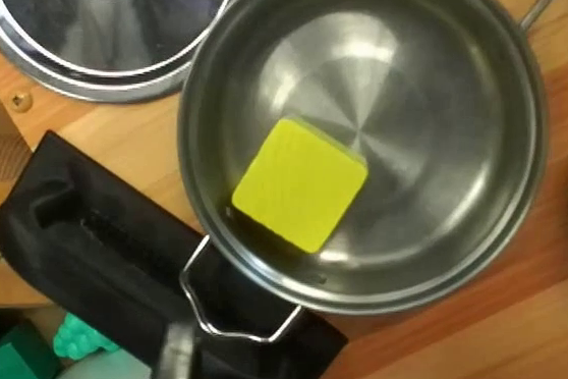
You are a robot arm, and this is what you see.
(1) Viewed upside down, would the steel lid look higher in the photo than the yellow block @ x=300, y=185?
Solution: no
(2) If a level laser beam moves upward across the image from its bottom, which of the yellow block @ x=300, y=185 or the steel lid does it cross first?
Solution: the yellow block
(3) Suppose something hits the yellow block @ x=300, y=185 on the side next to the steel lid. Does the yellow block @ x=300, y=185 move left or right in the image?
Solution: right
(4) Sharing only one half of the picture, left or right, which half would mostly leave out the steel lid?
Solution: right
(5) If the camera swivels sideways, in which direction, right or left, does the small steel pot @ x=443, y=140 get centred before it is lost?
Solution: right
